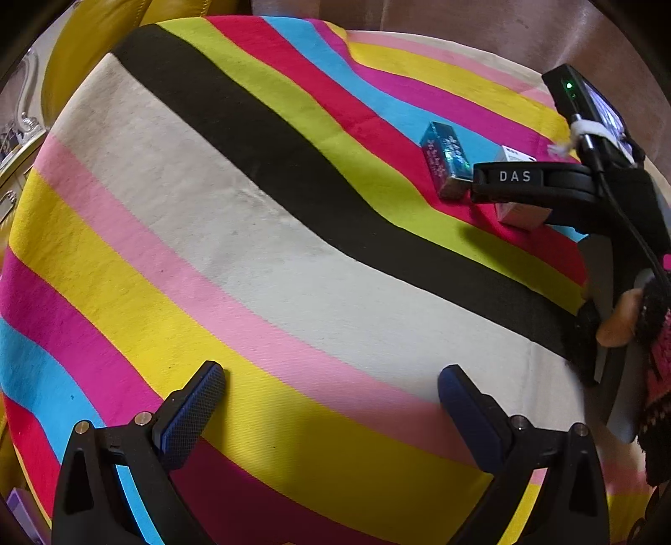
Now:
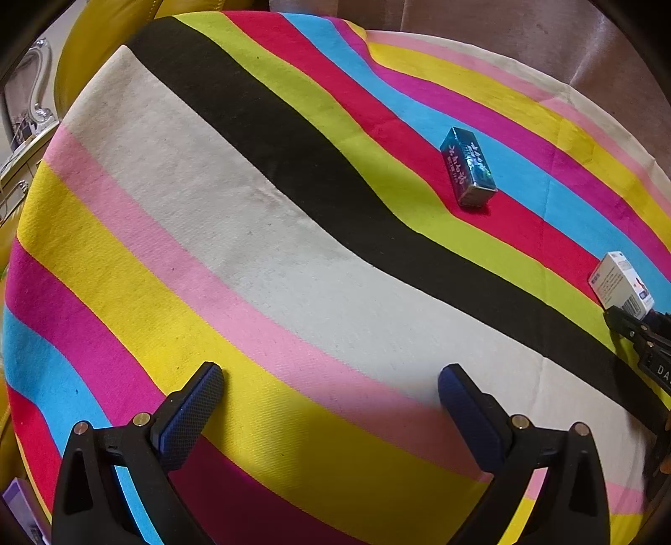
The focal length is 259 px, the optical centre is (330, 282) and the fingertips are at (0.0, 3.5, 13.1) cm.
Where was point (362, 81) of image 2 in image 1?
[342, 81]
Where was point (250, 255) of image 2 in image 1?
[237, 254]
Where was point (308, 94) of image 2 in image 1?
[289, 97]
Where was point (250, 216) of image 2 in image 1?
[235, 216]
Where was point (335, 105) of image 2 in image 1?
[315, 106]
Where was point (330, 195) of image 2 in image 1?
[312, 194]
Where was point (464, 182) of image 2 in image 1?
[443, 175]
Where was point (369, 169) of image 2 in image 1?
[350, 167]
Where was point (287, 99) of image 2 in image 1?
[268, 102]
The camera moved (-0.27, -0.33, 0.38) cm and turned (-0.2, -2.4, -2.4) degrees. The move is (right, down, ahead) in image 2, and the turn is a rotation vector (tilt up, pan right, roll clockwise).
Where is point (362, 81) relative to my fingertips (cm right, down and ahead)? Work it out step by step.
Match in image 1: (342, 81)
Lens distortion: too large to triangulate
Estimated depth ≈ 19.8 cm
Right of the camera ≈ 3.2 cm
Down from the camera ≈ -20.1 cm
From the fingertips = (right, down, depth) - fingertips = (3.2, -20.1, 19.8) - (0.0, 3.5, 13.1) = (3.2, -23.6, 6.7) cm
Would closing now pinch that exact spot? no
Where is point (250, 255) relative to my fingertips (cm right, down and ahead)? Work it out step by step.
Match in image 1: (237, 254)
Lens distortion: small
Corrected for the turn = (237, 254) rotated by (0.2, 2.4, 2.4) degrees = (250, 250)
Parallax in y = 250 - 255 = -5 px, too small to triangulate
Estimated depth ≈ 14.0 cm
Right of the camera ≈ -4.5 cm
Down from the camera ≈ -1.6 cm
From the fingertips = (right, down, depth) - fingertips = (-4.5, -1.6, 14.0) - (0.0, 3.5, 13.1) = (-4.5, -5.1, 0.9) cm
Would closing now pinch that exact spot? no
